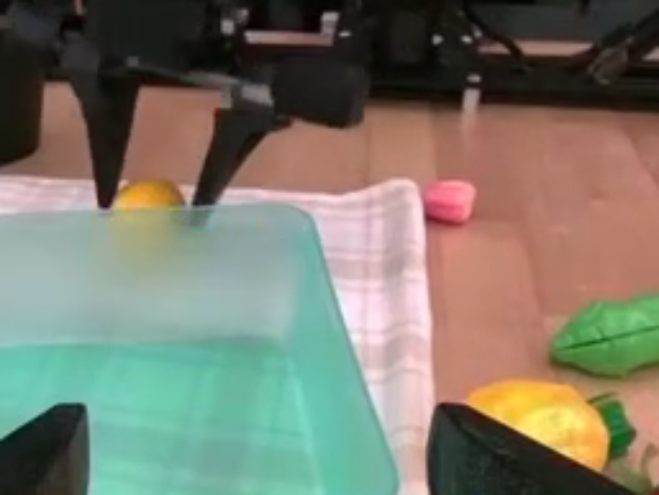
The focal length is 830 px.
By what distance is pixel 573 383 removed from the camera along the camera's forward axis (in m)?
0.391

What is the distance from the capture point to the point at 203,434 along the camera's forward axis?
33.6 cm

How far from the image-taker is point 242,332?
0.395 meters

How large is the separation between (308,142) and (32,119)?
19.9 cm

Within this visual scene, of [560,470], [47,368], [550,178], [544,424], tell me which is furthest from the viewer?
[550,178]

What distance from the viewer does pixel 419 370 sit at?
1.226ft

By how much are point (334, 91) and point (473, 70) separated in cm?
31.9

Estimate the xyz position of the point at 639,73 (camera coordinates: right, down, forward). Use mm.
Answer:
(238, -136, 714)

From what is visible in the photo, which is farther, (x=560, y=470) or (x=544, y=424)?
(x=544, y=424)

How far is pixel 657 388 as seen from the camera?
393 millimetres

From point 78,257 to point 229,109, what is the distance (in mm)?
109

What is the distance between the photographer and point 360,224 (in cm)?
49.7

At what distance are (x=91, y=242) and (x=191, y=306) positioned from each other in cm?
5.6

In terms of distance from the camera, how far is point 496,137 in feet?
2.111

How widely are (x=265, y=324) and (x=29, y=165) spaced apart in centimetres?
26.0

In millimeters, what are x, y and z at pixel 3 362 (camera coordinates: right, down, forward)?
(-152, 54, 367)

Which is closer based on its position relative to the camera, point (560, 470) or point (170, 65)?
point (560, 470)

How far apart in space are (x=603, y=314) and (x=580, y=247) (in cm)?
11.0

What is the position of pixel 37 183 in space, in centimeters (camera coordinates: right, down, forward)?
(-19.2, -4.2, 52.5)

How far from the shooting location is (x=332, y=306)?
0.308 meters

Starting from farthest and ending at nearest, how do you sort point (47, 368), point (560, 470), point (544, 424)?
point (47, 368), point (544, 424), point (560, 470)

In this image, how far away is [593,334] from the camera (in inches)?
15.43
